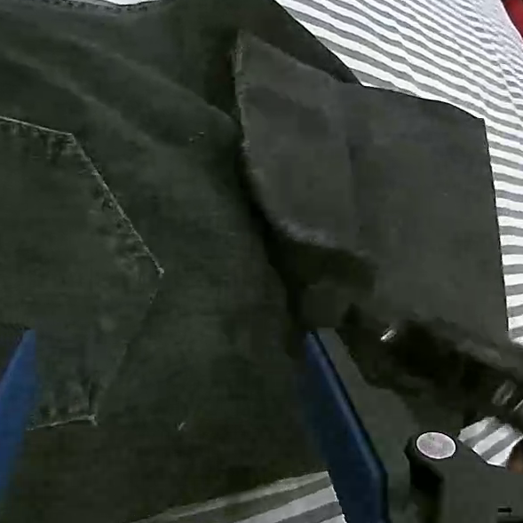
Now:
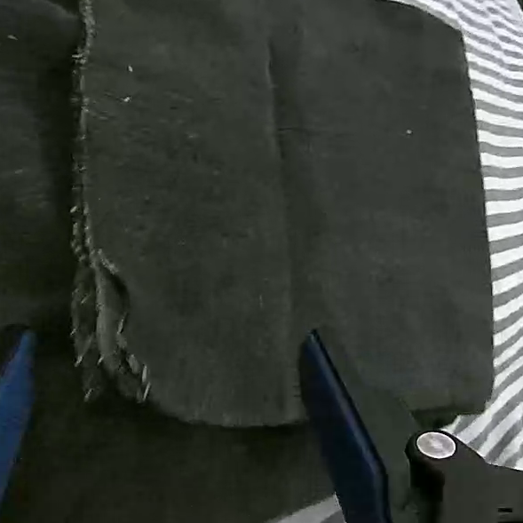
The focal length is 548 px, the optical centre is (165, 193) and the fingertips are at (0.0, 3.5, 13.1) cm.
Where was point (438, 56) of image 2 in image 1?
[466, 140]
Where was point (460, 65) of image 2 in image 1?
[482, 146]
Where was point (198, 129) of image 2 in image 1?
[306, 197]
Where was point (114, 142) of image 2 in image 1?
[260, 204]
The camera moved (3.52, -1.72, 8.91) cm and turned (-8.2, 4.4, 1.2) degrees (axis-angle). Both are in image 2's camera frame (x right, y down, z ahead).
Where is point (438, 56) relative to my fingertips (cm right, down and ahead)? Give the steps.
Match in image 1: (466, 140)
Lens distortion: too large to triangulate
Depth: about 27.0 cm
Right of the camera: about 15.1 cm
Down from the camera: about -7.6 cm
From the fingertips = (right, down, depth) - fingertips = (15.1, -7.6, 27.0) - (0.0, 3.5, 13.1) = (15.1, -11.1, 13.9) cm
Between the fingers? no
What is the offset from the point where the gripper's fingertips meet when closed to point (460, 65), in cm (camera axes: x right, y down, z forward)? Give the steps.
Match in image 1: (482, 146)
Lens distortion: too large to triangulate
Depth: about 28.3 cm
Right of the camera: about 17.4 cm
Down from the camera: about -7.6 cm
From the fingertips = (right, down, depth) - fingertips = (17.4, -7.6, 28.3) - (0.0, 3.5, 13.1) = (17.4, -11.1, 15.2) cm
Between the fingers? no
